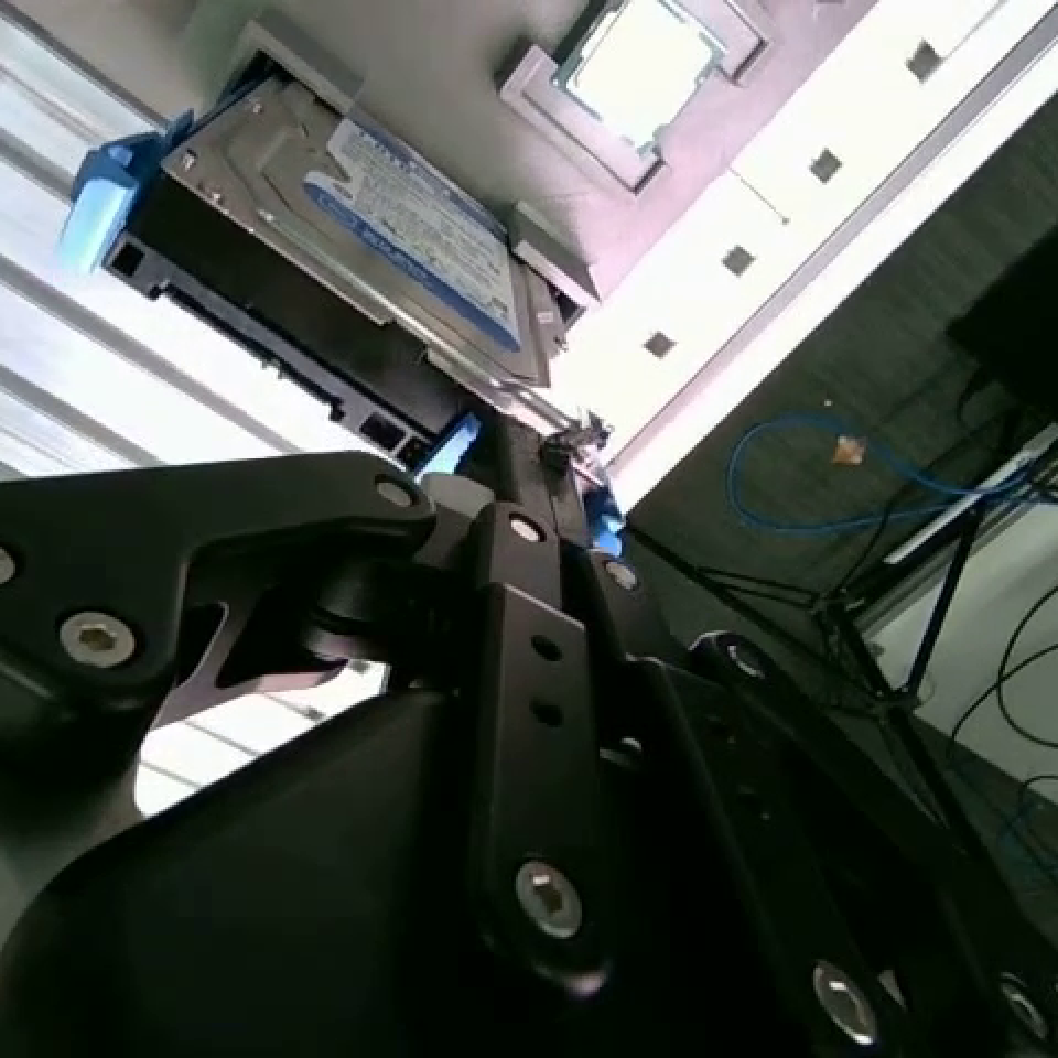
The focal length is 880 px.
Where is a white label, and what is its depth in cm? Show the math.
Position in the image: (393, 199)
Edge pixels: (329, 149), (514, 295)
Apparent size = sqrt((514 - 329)**2 + (295 - 149)**2) = 236 px
True size ~ 5.7 cm
Distance = focal length * true size / apparent size = 880 * 5.7 / 236 = 21.3 cm
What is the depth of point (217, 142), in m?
0.162
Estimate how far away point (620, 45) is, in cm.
25.0
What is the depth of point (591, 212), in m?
0.286
